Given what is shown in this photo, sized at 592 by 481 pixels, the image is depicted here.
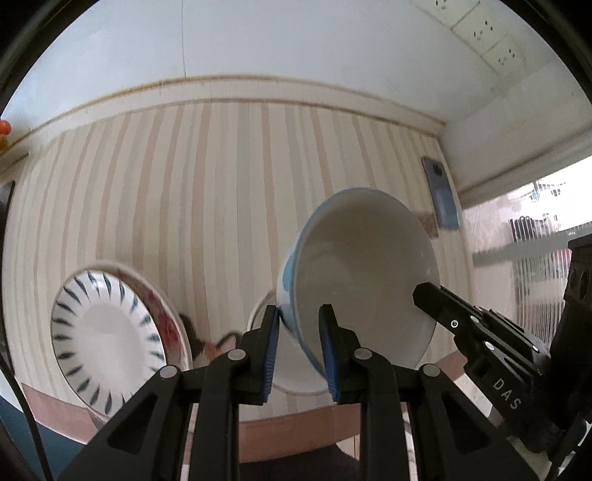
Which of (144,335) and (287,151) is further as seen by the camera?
(287,151)

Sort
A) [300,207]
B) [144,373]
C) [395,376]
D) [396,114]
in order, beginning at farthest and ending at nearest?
[396,114] > [300,207] > [144,373] > [395,376]

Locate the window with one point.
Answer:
(533, 237)

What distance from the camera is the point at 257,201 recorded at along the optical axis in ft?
0.96

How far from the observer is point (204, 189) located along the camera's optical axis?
27.4cm

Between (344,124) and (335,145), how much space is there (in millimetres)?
60

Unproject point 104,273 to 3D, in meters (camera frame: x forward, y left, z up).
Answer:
(0.189, 0.222, -0.027)

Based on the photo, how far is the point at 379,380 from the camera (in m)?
0.06

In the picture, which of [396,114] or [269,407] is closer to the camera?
[269,407]

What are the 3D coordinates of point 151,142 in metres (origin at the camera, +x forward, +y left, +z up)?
(0.262, 0.220, 0.163)

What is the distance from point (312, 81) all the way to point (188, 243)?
0.33 meters

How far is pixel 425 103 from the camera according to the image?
0.36m

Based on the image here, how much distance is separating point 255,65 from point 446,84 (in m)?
0.37

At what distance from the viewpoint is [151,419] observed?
0.04 meters

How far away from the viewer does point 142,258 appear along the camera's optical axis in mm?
237

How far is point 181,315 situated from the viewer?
240 mm

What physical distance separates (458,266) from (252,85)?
1.695 feet

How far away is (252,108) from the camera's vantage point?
316mm
